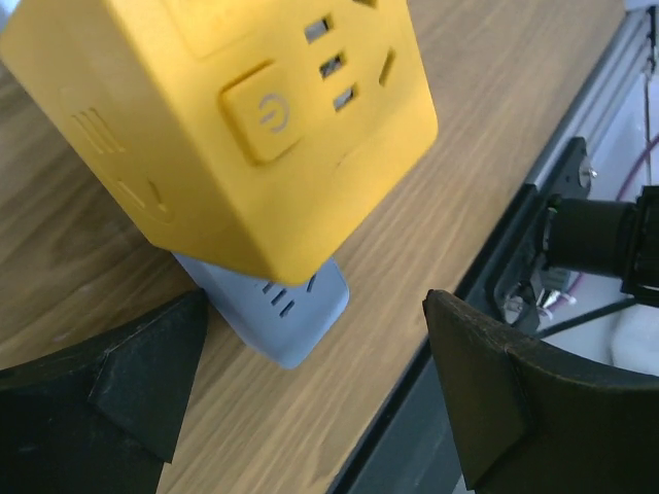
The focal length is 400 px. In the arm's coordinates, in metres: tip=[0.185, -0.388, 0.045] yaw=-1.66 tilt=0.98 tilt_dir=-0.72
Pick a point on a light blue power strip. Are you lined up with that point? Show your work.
Light blue power strip: pixel (282, 321)
Going straight down, the gripper lands at: (309, 294)
Offset right in the picture ≈ -0.011 m
Offset up in the picture ≈ -0.008 m
Picture right, in the arm's axes = (cos(yaw), sin(yaw)) = (cos(-1.66), sin(-1.66)) = (-0.089, -0.996)
Picture up, in the arm's axes = (-sin(yaw), cos(yaw)) = (0.996, -0.089)
Move = offset right · picture right + offset up · picture up = -0.011 · (-0.089, -0.996) + (-0.008) · (0.996, -0.089) = (-0.007, 0.012) m
Goal = tip + move = (0.185, -0.388) + (-0.007, 0.012) = (0.178, -0.376) m
Length of the move = √((-0.007)² + 0.012²) = 0.014 m
Lined up (within 0.02 m)? 0.014 < 0.02, so yes
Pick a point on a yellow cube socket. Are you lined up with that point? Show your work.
Yellow cube socket: pixel (248, 128)
Going straight down, the gripper lands at: (309, 294)
Offset right in the picture ≈ -0.059 m
Offset up in the picture ≈ 0.048 m
Picture right, in the arm's axes = (cos(yaw), sin(yaw)) = (cos(-1.66), sin(-1.66)) = (-0.089, -0.996)
Picture up, in the arm's axes = (-sin(yaw), cos(yaw)) = (0.996, -0.089)
Move = offset right · picture right + offset up · picture up = -0.059 · (-0.089, -0.996) + 0.048 · (0.996, -0.089) = (0.053, 0.054) m
Goal = tip + move = (0.185, -0.388) + (0.053, 0.054) = (0.238, -0.334) m
Length of the move = √(0.053² + 0.054²) = 0.076 m
Lined up (within 0.02 m)? 0.076 ≥ 0.02, so no
